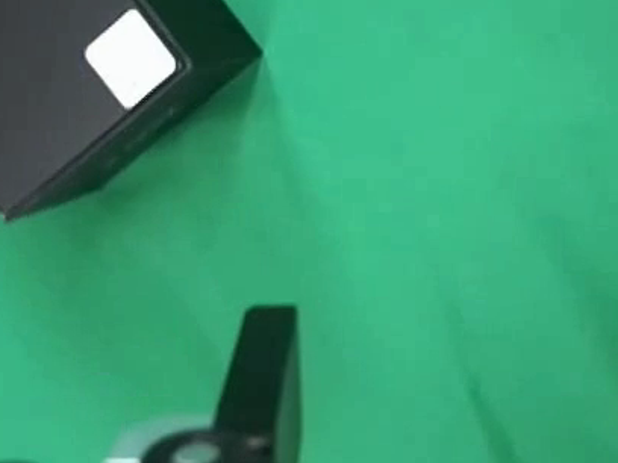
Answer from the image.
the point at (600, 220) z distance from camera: 43.4 centimetres
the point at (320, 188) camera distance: 46.8 centimetres
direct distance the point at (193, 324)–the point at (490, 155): 15.5 centimetres
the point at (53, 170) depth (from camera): 42.4 centimetres
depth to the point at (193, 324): 50.1 centimetres
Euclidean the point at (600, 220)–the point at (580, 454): 10.2 centimetres
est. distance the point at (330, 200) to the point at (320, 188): 0.7 centimetres
